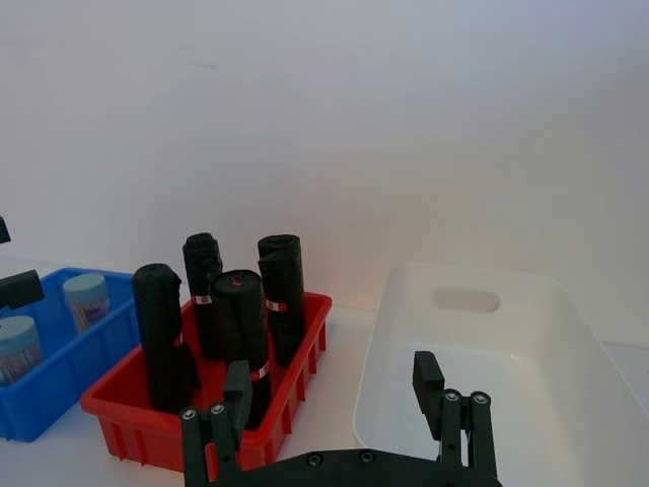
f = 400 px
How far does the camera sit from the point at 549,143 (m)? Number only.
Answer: 0.47
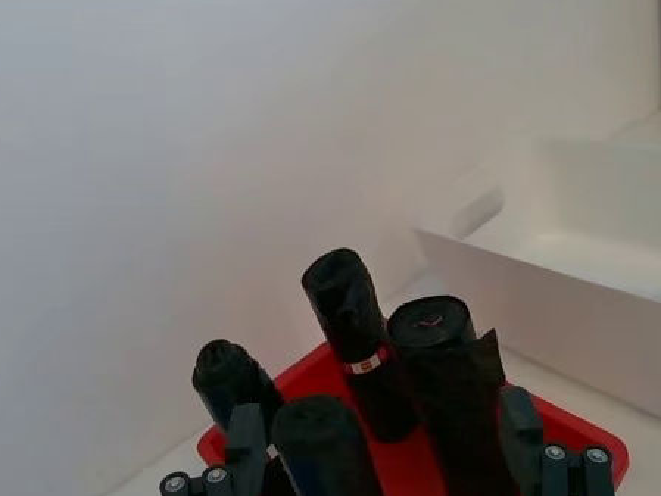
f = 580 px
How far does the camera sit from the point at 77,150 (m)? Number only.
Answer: 0.43
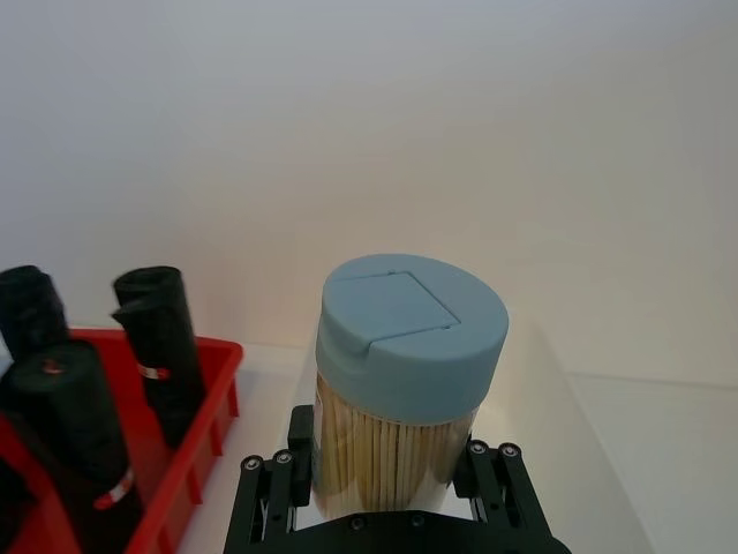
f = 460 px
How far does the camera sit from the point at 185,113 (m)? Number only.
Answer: 0.42
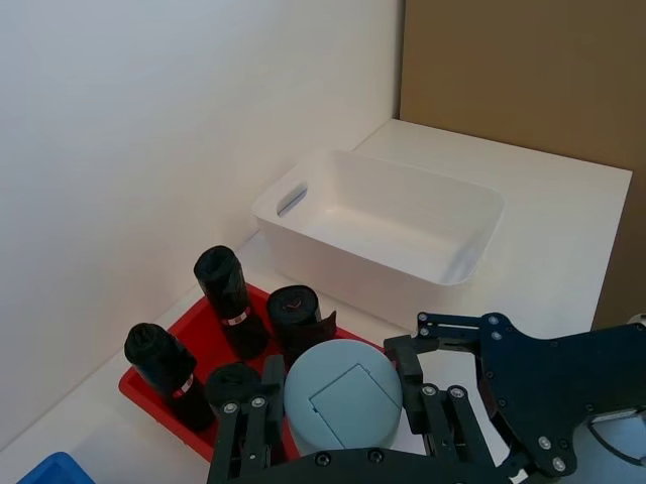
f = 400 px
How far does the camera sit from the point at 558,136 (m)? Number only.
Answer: 0.77
